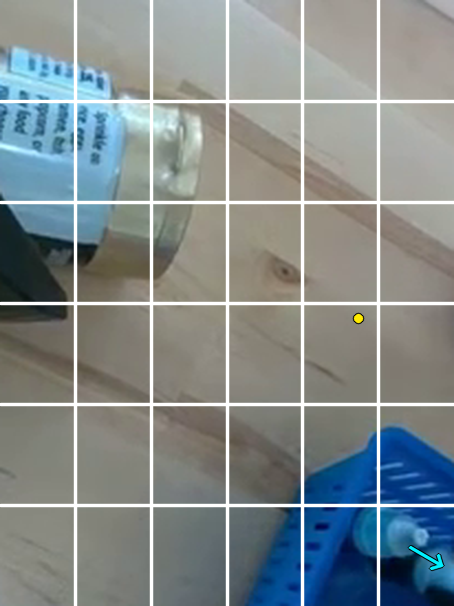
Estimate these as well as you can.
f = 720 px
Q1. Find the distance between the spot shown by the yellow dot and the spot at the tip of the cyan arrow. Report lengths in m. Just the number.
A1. 0.104

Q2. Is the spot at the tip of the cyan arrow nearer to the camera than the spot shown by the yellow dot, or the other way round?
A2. spot at the tip of the cyan arrow

